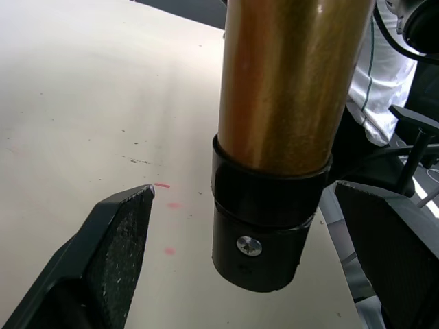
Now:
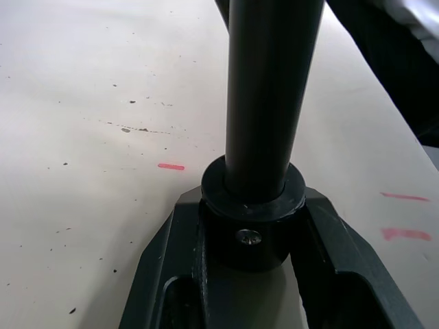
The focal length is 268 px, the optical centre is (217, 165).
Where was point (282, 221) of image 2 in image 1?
on the gripper
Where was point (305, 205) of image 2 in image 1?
on the gripper
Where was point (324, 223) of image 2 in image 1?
on the gripper
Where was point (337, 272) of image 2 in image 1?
on the gripper
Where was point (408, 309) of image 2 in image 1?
on the gripper
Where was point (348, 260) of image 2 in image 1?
on the gripper
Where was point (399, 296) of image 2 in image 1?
on the gripper
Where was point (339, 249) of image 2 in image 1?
on the gripper
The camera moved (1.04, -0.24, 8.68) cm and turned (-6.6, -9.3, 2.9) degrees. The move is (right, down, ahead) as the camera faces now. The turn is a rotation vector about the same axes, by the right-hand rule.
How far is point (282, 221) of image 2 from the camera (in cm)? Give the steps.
Same point in image 1: it moves with the camera, so can't triangulate
Depth by eye ~ 6.6 cm
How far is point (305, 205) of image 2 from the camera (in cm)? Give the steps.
Same point in image 1: it moves with the camera, so can't triangulate
Depth by eye ~ 7.3 cm
